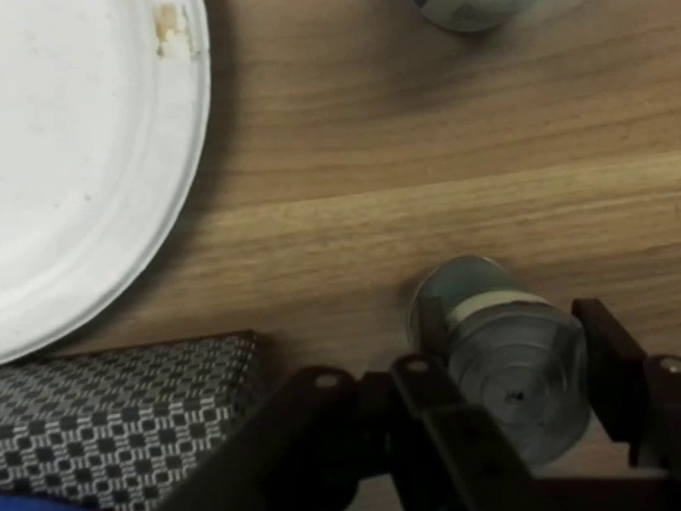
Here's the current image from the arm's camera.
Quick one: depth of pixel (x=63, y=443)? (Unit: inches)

About 7.1 in.

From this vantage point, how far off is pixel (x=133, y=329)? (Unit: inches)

About 9.3 in.

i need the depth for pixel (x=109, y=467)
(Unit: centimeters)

About 18.1 cm.

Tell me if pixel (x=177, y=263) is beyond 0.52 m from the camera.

Nope.

